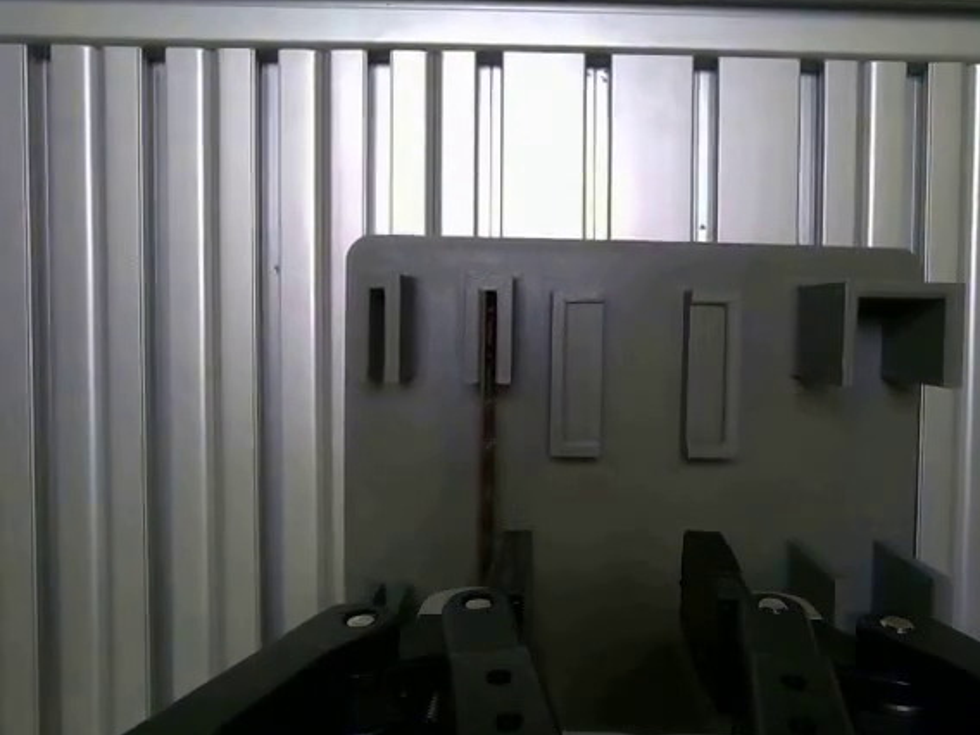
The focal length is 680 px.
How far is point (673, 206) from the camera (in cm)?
24.7
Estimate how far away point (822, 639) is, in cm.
11.1
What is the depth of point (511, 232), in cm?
24.5
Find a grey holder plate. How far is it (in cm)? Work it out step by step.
Position in the image: (658, 414)
Endpoints: (345, 479), (916, 493)
Apparent size = √((916 − 345)² + (493 − 479)²) = 571 px
Physical size ≈ 20.7 cm
Depth = focal length × physical size ÷ apparent size = 680 × 20.7 ÷ 571 = 24.7 cm
